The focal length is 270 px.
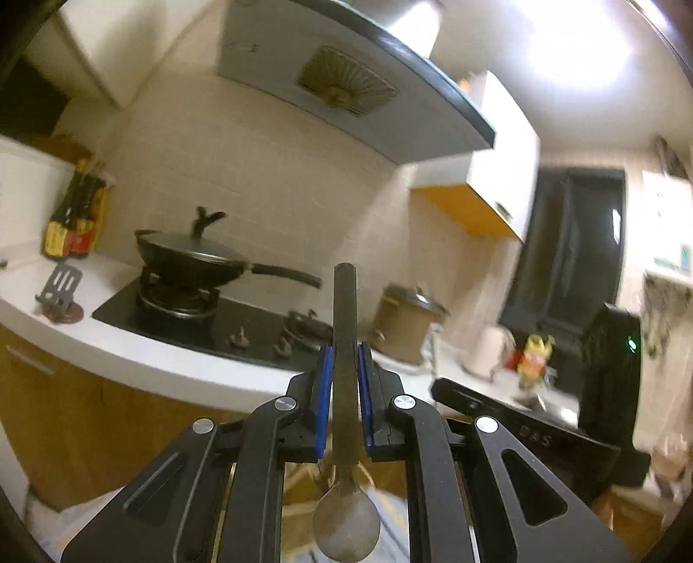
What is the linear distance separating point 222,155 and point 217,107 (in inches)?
7.68

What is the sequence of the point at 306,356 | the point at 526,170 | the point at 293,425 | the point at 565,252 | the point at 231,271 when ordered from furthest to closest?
the point at 565,252 > the point at 526,170 > the point at 306,356 > the point at 231,271 > the point at 293,425

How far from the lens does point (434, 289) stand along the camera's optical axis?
1352 millimetres

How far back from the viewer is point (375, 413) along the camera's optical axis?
8.0 cm

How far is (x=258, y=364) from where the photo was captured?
0.482 meters

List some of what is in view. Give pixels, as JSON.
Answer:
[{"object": "metal spoon", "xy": [345, 433]}]

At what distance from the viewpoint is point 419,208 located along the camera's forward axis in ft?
3.932

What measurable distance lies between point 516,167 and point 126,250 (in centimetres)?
166.6

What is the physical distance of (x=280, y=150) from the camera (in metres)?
0.861

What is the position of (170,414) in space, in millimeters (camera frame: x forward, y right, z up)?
(338, -295, -215)

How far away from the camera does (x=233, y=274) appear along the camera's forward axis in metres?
0.588

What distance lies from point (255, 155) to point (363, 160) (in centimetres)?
44.2

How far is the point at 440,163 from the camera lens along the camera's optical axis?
3.295ft

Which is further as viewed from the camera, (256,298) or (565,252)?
(565,252)

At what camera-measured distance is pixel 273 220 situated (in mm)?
915

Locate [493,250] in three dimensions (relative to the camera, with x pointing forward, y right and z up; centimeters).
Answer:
(126.6, 78.5, 19.2)

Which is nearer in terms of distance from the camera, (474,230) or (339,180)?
(339,180)

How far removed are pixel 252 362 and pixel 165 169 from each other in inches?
28.69
